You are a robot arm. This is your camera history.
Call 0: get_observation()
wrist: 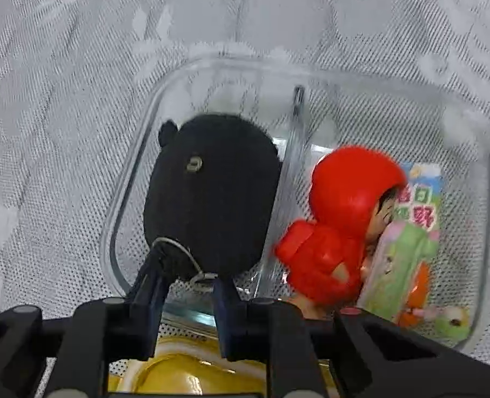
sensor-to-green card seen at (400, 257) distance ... 6.8 inches
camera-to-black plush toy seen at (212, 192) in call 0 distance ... 7.2 inches
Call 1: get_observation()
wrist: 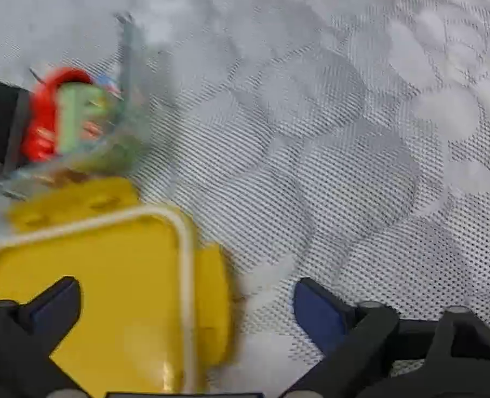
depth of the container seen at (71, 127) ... 9.7 inches
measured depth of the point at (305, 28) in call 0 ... 11.0 inches
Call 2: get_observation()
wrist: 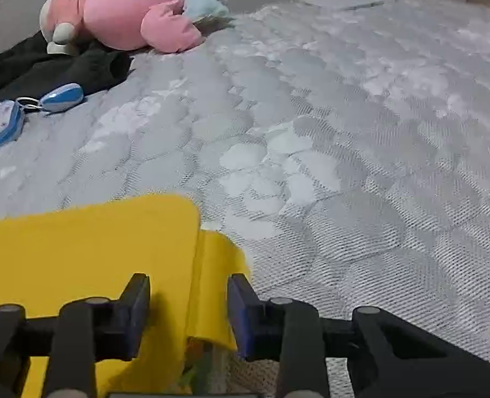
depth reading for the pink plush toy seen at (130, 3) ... 31.0 inches
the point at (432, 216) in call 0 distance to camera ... 8.3 inches
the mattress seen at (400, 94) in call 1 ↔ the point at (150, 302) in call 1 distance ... 7.9 inches
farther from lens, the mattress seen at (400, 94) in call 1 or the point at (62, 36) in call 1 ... the point at (62, 36) in call 1
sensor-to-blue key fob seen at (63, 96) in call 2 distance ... 24.6 inches
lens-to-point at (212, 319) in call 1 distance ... 7.9 inches
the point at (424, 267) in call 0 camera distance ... 7.1 inches
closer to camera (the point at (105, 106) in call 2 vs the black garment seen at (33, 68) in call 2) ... the point at (105, 106) in call 2
